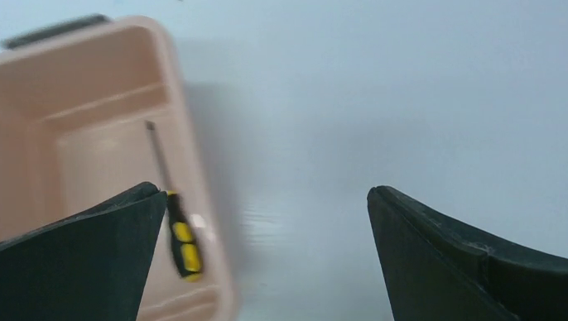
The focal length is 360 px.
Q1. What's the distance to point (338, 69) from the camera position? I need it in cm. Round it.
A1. 48

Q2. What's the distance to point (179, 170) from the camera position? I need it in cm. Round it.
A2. 42

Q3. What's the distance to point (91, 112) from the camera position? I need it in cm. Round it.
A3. 42

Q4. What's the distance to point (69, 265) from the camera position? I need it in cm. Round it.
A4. 8

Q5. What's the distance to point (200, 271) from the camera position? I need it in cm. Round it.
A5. 39

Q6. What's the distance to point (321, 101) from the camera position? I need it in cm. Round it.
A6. 46

